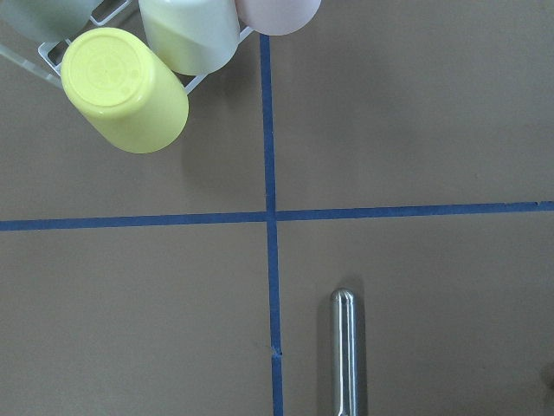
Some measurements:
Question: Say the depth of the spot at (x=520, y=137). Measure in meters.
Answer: 0.399

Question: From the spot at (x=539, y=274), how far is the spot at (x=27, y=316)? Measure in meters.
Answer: 0.512

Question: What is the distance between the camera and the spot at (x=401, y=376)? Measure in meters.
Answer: 0.399

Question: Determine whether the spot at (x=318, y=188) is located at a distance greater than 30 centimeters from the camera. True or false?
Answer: True

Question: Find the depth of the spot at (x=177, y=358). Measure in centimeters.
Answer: 40.0

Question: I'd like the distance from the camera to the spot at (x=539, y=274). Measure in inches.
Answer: 15.7

